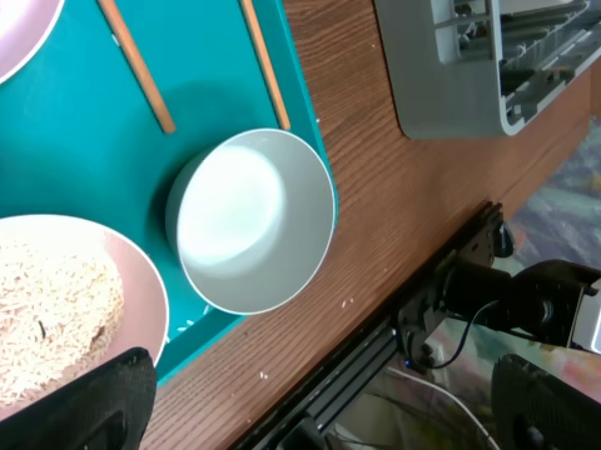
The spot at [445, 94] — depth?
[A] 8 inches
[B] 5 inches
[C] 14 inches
[C]

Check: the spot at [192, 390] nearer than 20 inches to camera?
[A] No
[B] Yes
[B]

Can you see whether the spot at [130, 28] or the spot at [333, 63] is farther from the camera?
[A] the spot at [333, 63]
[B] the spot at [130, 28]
[A]

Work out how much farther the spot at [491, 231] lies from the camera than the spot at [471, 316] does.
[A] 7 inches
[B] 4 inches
[B]

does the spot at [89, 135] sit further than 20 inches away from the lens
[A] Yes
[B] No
[B]

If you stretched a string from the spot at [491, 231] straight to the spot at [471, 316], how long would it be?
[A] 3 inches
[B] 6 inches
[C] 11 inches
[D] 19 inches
[B]

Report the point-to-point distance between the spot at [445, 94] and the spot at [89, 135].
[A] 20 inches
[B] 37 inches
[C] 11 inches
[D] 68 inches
[C]

